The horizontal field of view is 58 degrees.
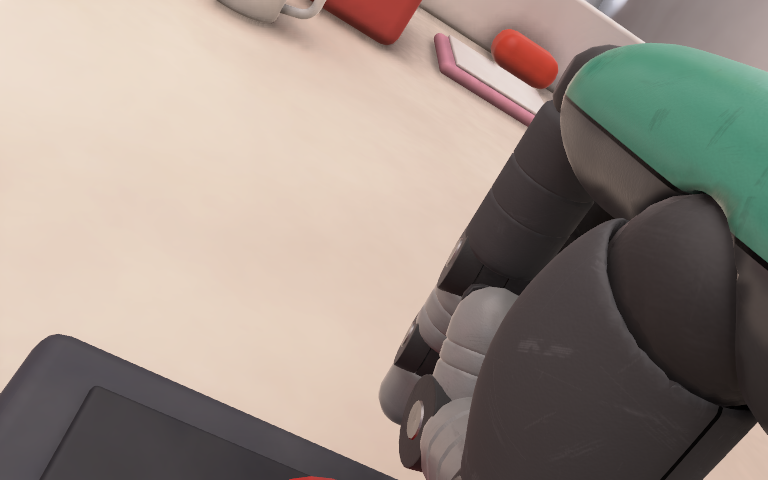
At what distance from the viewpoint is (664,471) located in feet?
0.32

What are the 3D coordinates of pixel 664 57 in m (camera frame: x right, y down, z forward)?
(0.051, -0.033, 0.124)

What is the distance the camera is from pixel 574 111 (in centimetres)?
13.8

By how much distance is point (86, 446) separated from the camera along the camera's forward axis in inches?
6.87

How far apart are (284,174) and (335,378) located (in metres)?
0.19

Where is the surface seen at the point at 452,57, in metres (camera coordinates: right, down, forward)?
(0.107, -0.284, 1.069)

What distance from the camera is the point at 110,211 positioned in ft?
1.17

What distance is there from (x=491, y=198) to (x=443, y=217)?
426 mm

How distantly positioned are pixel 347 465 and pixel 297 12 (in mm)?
630

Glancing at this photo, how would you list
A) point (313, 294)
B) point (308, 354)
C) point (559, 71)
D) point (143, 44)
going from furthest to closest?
point (559, 71) → point (143, 44) → point (313, 294) → point (308, 354)

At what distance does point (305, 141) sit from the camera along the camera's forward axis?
1.847 feet

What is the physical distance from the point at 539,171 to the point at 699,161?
2.54 inches

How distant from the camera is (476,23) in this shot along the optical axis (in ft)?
4.59

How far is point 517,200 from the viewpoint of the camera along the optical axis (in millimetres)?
166

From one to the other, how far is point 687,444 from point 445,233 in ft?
1.58

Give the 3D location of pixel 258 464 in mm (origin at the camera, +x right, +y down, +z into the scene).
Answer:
(-36, 65, 200)

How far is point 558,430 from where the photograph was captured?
0.10 m

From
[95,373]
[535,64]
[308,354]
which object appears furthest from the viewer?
[535,64]

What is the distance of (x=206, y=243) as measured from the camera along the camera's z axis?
0.38 metres

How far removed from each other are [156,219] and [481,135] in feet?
1.91

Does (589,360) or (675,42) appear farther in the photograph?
(675,42)

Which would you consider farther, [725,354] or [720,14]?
[720,14]

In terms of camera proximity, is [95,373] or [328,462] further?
[328,462]
